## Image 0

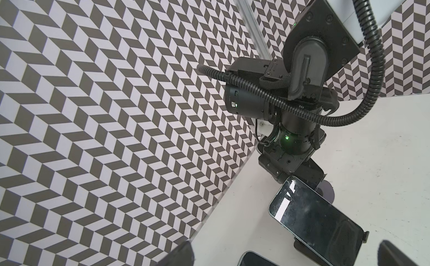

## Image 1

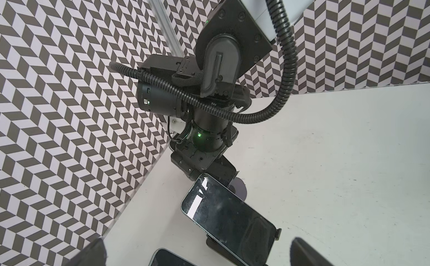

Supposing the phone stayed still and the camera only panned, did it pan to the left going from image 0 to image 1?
no

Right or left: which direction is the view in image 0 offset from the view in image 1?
left

